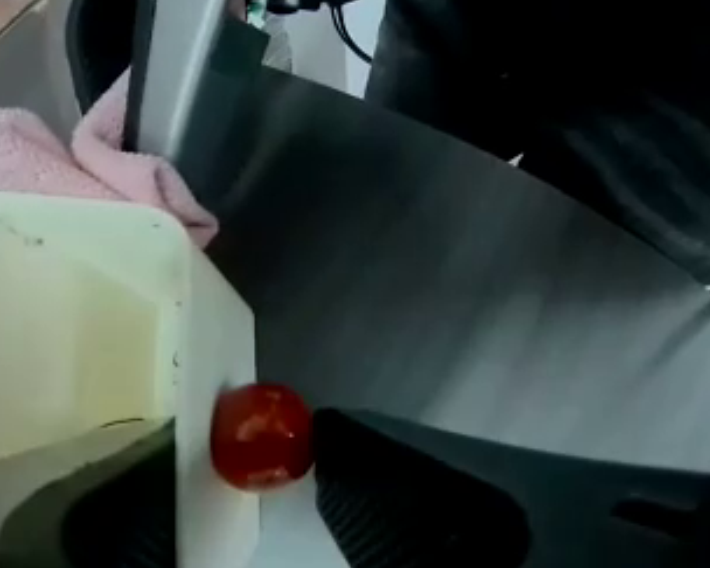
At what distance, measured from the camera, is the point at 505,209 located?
0.193 m

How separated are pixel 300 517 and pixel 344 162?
0.593ft

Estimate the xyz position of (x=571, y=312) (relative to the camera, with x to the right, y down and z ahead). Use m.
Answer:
(0.110, 0.016, 0.178)

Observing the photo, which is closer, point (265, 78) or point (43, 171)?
point (43, 171)

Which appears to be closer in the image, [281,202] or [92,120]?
[92,120]

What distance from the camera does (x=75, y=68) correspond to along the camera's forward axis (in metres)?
0.080

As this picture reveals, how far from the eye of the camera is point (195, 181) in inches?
3.96

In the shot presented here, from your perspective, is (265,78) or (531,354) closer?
(531,354)

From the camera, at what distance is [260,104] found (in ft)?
0.679

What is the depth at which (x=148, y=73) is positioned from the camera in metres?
0.074

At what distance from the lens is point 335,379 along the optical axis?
6.36 inches

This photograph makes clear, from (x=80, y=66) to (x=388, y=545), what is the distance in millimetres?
165

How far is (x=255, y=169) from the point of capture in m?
0.191

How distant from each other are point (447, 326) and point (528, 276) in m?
0.052

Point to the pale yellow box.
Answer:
[3,337]

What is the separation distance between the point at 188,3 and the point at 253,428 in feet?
0.378

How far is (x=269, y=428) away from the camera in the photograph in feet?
0.309

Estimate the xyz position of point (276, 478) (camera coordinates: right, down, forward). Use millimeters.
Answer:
(-20, 56, 94)
